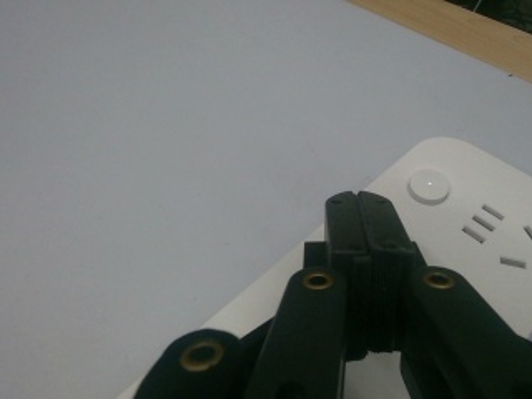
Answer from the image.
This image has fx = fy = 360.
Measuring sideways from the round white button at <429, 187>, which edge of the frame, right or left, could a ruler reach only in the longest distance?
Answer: Left.
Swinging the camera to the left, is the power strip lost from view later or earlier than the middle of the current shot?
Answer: Earlier.
